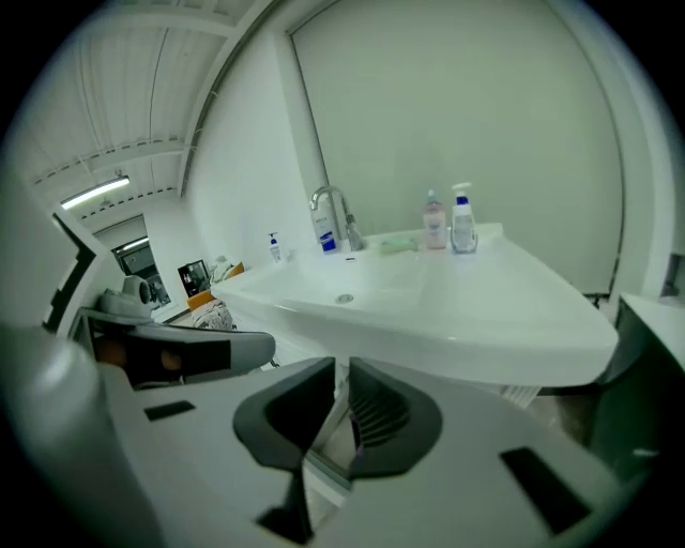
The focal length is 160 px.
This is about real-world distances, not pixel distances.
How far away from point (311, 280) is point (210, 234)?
219.4 cm

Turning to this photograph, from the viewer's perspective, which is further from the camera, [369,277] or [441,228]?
[369,277]

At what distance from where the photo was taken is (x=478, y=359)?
10.2 cm

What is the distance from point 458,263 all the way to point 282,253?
0.749 m

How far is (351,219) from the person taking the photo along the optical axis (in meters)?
0.562

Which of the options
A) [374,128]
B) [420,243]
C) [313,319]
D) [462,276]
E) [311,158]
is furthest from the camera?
[311,158]

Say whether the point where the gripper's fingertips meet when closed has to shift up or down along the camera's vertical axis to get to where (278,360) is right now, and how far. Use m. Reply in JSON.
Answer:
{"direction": "down", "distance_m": 0.232}

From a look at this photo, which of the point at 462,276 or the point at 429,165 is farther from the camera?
the point at 429,165

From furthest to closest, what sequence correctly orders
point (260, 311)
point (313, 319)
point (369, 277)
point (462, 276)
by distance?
point (369, 277) → point (260, 311) → point (462, 276) → point (313, 319)

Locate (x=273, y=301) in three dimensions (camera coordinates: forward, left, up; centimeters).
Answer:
(27.4, 12.6, -4.6)

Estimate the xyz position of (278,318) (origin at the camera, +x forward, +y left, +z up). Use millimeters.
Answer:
(264, 113, -74)

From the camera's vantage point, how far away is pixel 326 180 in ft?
2.767

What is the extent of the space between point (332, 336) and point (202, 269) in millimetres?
3974

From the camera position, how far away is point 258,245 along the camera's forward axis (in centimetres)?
116.6

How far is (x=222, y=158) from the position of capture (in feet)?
3.580

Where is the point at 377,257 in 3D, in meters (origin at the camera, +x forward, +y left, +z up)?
(0.522, -0.110, 0.060)

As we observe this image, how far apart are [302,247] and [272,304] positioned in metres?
0.677

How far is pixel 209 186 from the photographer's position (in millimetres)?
1421

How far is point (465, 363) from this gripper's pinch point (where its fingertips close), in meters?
0.114

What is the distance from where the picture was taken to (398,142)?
0.579 meters

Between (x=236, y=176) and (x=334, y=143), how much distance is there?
87.5 cm

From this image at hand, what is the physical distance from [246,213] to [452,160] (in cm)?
134.5

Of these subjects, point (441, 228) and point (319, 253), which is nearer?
point (441, 228)

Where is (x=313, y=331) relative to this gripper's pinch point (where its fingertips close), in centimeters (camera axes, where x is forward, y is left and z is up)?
(10.8, 3.6, -2.4)

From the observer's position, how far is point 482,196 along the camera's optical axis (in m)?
0.496

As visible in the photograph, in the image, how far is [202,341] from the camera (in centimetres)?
7.3

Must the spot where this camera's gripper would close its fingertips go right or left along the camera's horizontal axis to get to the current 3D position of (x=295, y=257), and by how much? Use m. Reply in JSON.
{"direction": "left", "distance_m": 0.242}
